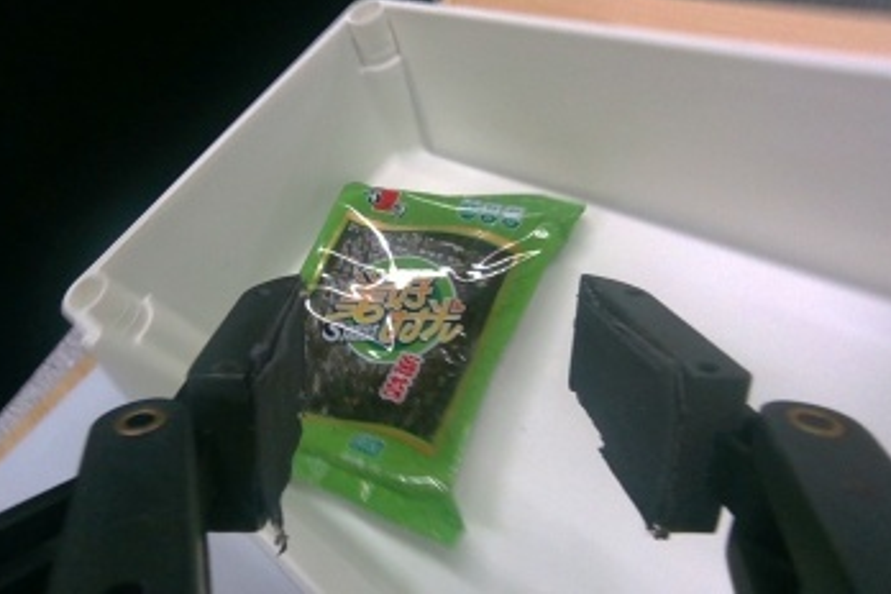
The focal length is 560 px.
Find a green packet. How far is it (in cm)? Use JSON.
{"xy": [426, 262], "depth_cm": 23.6}
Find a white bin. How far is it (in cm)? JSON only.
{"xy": [743, 152], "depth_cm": 19.1}
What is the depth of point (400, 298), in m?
0.23
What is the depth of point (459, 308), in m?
0.22
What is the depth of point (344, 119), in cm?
27.2
